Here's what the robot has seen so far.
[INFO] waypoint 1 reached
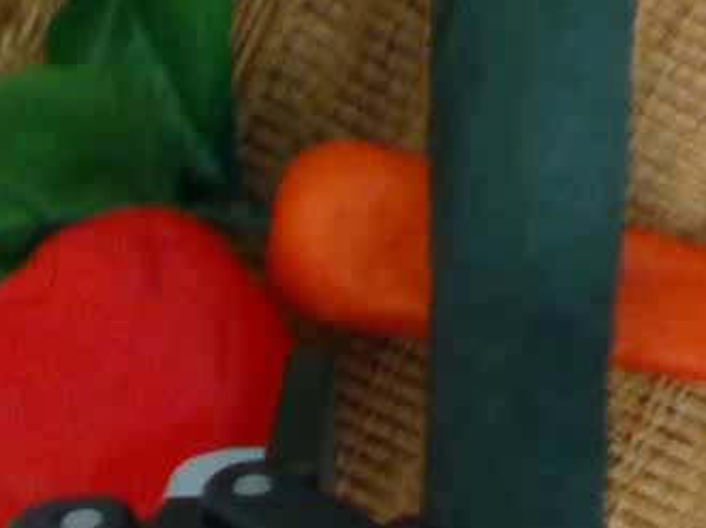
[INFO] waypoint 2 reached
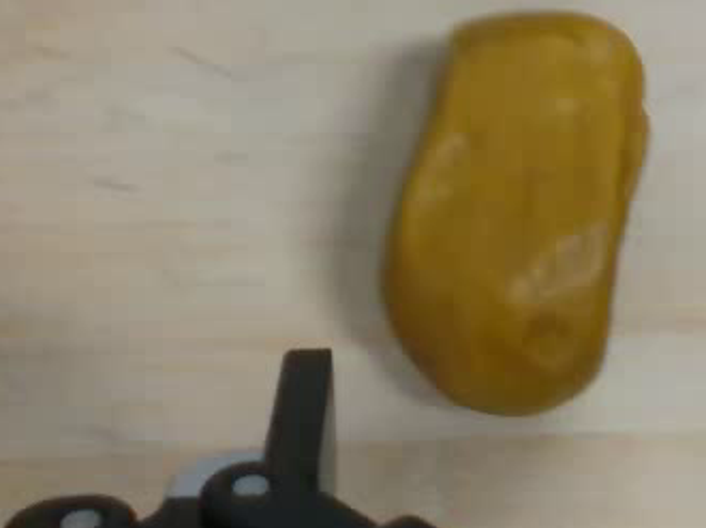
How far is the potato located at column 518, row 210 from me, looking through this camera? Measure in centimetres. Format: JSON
{"answer_cm": 27.9}

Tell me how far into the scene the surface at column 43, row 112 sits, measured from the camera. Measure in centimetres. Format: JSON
{"answer_cm": 31.0}

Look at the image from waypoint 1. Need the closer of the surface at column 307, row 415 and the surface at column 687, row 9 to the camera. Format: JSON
{"answer": "surface at column 307, row 415"}

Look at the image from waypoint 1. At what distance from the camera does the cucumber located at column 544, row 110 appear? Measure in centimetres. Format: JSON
{"answer_cm": 22.5}

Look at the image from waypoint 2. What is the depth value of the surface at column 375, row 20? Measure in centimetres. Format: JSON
{"answer_cm": 32.0}

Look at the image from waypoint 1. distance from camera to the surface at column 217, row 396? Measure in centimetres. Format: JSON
{"answer_cm": 24.3}

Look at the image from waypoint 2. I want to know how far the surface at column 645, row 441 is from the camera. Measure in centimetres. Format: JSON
{"answer_cm": 29.9}

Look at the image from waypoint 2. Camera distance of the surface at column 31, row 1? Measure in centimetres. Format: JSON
{"answer_cm": 31.6}

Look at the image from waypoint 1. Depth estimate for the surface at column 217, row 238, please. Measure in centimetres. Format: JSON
{"answer_cm": 26.6}

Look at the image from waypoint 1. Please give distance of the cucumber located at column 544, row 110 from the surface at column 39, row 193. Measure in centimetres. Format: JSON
{"answer_cm": 10.5}

